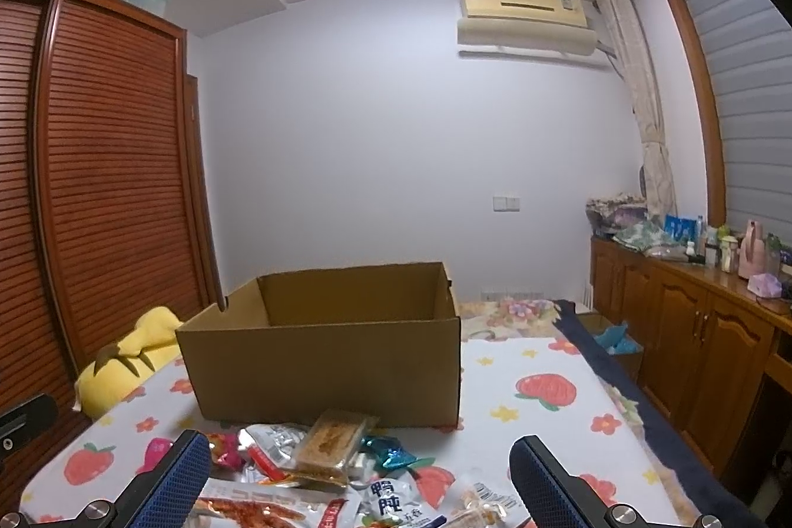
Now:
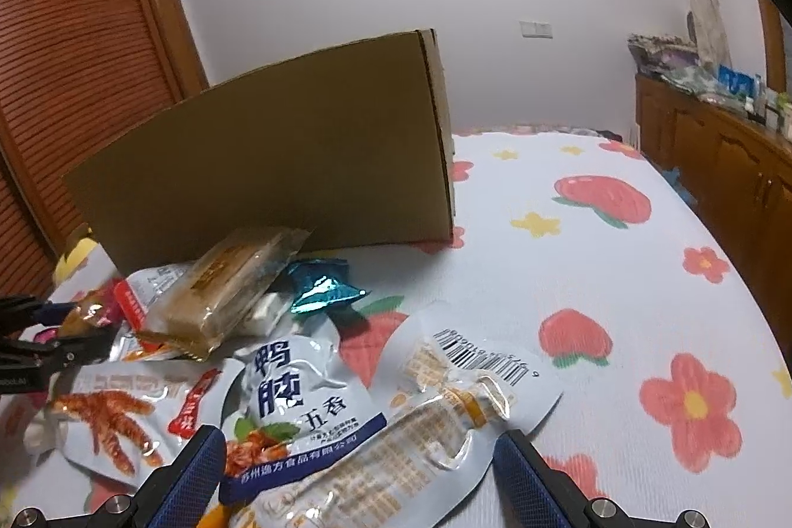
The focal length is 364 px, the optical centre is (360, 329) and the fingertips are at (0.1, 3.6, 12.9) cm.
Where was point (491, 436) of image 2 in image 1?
out of view
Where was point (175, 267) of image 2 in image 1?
[284, 428]
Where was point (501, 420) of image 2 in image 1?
[502, 522]
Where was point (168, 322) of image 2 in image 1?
[306, 465]
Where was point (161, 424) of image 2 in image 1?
[311, 525]
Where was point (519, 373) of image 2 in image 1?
[511, 504]
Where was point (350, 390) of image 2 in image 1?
[422, 507]
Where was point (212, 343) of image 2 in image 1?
[347, 480]
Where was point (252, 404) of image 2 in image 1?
[374, 509]
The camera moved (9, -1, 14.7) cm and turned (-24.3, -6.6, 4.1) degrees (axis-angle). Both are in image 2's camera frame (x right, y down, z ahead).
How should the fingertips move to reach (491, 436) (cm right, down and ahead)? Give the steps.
In image 1: out of view, so can't triangulate
Depth ≈ 11.2 cm
Right of the camera ≈ 4.4 cm
Down from the camera ≈ 3.6 cm
From the fingertips = (right, down, depth) − fingertips = (4.4, 3.6, 11.2) − (0.1, 3.6, 12.9) = (4.3, 0.0, -1.7) cm
If I closed now, would that point be between the fingertips? maybe
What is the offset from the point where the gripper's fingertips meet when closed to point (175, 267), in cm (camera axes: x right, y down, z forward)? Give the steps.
In image 1: (284, 428)
Lens distortion: too large to triangulate
Depth ≈ 21.5 cm
Right of the camera ≈ -12.2 cm
Down from the camera ≈ -4.1 cm
From the fingertips = (right, down, depth) − fingertips = (-12.2, -4.1, 21.5) − (0.1, 3.6, 12.9) = (-12.3, -7.7, 8.6) cm
If I closed now, would that point be between the fingertips? no
